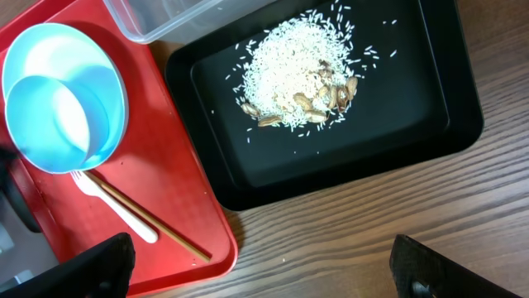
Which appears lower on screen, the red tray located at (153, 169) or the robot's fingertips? the robot's fingertips
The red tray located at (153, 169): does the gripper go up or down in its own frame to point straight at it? down
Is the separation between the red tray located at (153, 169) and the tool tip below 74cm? yes
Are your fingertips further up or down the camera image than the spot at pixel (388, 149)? down
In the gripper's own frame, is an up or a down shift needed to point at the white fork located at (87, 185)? down
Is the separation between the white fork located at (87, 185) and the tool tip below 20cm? no
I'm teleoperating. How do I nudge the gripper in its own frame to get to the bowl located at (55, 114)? 28.4cm to the left, 3.8cm down and 27.6cm forward
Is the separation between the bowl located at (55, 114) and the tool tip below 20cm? no
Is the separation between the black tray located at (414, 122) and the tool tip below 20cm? no
